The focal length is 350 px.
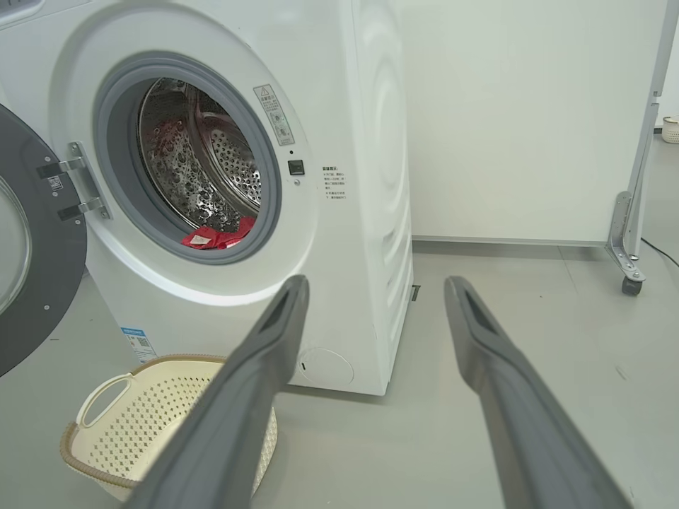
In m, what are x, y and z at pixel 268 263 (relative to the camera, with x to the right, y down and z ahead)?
(-0.115, 0.015, 0.569)

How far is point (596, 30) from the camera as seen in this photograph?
2.357ft

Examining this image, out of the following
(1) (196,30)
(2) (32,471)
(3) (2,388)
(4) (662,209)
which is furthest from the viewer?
(4) (662,209)

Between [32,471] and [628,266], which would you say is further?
[628,266]

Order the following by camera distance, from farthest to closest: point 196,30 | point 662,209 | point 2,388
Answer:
point 662,209, point 2,388, point 196,30

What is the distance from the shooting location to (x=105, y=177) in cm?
59.1

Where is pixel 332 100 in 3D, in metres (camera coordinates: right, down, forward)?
(-0.009, -0.186, 0.434)

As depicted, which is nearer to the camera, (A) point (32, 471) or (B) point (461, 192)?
(A) point (32, 471)

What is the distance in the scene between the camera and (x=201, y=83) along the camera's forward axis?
0.466 m

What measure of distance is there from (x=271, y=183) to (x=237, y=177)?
239 mm

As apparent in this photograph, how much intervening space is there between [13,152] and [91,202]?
12.2 centimetres

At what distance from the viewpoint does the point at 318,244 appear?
506 mm

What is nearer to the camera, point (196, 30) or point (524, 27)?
point (196, 30)

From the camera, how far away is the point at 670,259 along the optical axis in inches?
36.09

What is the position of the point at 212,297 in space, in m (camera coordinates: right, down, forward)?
(-0.229, 0.079, 0.633)

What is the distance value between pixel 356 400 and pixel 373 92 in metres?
0.526

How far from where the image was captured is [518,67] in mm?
797

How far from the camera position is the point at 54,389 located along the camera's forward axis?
2.575 ft

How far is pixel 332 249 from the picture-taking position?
1.644ft

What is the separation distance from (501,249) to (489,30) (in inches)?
24.32

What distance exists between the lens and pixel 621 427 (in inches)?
19.69

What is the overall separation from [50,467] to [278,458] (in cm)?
41.4

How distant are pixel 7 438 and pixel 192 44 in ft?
2.662
